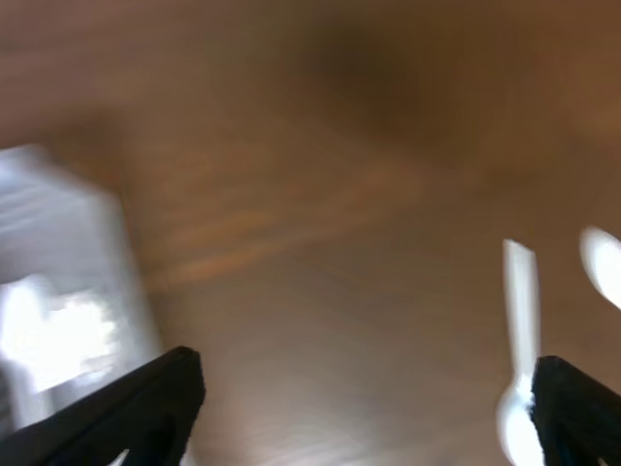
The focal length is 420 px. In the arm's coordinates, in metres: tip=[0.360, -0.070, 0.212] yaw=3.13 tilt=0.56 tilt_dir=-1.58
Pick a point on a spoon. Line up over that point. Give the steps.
Spoon: at (617, 273)
Spot straight below the gripper: (368, 317)
Offset right in the picture ≈ 0.193 m
Offset up in the picture ≈ 0.033 m
Picture right, in the arm's axes = (cos(yaw), sin(yaw)) = (cos(3.13), sin(3.13)) = (-1.000, 0.012)
Picture up, in the arm's axes = (-sin(yaw), cos(yaw)) = (-0.012, -1.000)
Move = offset right × picture right + offset up × picture up = 0.193 × (-1.000, 0.012) + 0.033 × (-0.012, -1.000) = (-0.193, -0.031) m
Target = tip + move = (0.360, -0.070) + (-0.193, -0.031) = (0.167, -0.101) m
Length of the move = √((-0.193)² + (-0.031)²) = 0.195 m
Already lined up (within 0.02 m)? 0.195 ≥ 0.02, so no
